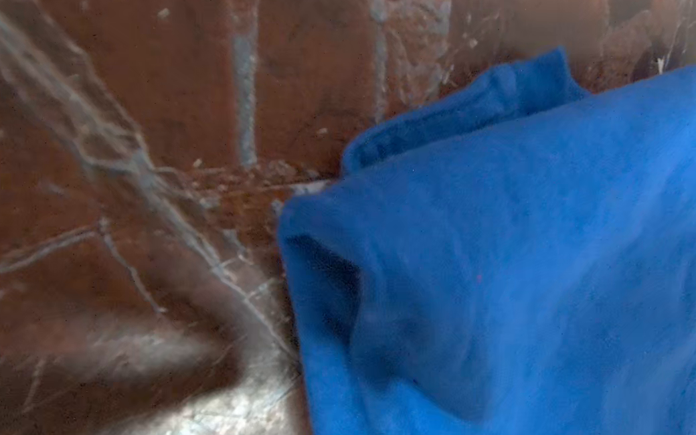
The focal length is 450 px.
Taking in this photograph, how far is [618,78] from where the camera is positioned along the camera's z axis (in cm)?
15.3

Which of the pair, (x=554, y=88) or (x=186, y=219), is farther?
(x=554, y=88)

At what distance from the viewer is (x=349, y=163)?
0.106 meters

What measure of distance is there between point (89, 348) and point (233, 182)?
39 mm

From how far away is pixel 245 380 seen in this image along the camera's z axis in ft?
0.358

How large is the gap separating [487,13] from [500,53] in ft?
0.035

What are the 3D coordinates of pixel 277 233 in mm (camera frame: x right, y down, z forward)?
(-14, 4, 102)

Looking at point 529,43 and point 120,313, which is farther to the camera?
point 529,43

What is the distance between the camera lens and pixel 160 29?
0.279 ft

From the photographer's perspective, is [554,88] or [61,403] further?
[554,88]

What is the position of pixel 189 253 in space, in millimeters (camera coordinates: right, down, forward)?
(-30, 7, 96)

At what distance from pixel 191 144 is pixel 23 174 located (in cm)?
2.5

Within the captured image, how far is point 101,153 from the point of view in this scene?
85 millimetres

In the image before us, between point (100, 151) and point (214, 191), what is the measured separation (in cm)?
1.9

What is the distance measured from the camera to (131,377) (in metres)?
0.097

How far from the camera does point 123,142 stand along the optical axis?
0.283 ft

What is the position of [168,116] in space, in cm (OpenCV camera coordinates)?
(-3.1, -1.6, 8.9)

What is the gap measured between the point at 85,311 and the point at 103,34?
0.147 ft

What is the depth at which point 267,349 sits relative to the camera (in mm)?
110

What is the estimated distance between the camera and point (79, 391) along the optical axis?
0.304 ft

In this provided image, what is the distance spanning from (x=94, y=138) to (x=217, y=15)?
2.9 centimetres
